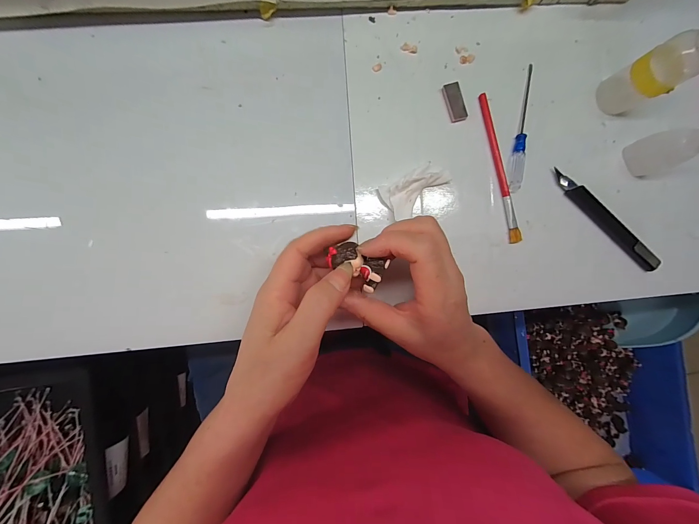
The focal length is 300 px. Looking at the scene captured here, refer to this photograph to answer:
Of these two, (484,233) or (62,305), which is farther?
(62,305)

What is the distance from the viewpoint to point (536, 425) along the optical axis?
10.37 inches

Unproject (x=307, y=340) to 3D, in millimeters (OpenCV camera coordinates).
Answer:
(-26, 47, 180)

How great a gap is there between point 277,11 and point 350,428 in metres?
0.353

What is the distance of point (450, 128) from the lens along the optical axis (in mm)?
281

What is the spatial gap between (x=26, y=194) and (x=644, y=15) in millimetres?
671

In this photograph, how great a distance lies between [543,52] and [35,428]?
0.826m

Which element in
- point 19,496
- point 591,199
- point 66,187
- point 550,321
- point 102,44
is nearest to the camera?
point 102,44

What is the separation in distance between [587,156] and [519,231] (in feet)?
0.370

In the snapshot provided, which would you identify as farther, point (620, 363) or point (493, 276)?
point (620, 363)

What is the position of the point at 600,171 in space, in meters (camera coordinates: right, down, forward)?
(0.259, -0.094, 0.307)

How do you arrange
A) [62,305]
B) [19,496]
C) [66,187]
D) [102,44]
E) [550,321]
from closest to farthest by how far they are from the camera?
[102,44] < [66,187] < [62,305] < [19,496] < [550,321]

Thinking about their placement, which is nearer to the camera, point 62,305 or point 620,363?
point 62,305

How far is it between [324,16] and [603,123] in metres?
0.295

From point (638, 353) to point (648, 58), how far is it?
2.347ft

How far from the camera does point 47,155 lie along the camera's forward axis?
12.05 inches

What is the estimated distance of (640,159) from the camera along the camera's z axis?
29.7cm

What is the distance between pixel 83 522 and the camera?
0.422 m

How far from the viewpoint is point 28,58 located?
0.250 meters

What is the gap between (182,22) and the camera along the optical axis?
24.7cm

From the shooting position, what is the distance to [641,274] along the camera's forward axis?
0.997 feet

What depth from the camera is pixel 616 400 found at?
732 millimetres

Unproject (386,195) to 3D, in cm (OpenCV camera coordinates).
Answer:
(3.3, -6.0, 26.9)
